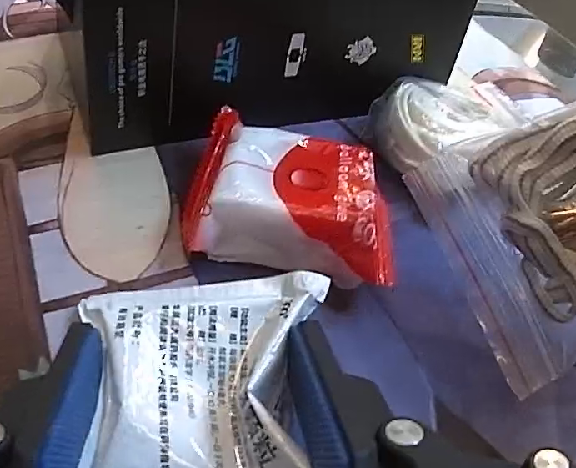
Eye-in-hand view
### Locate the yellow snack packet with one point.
not in view

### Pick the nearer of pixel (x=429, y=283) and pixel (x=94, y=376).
pixel (x=94, y=376)

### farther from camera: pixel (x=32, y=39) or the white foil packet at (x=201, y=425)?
pixel (x=32, y=39)

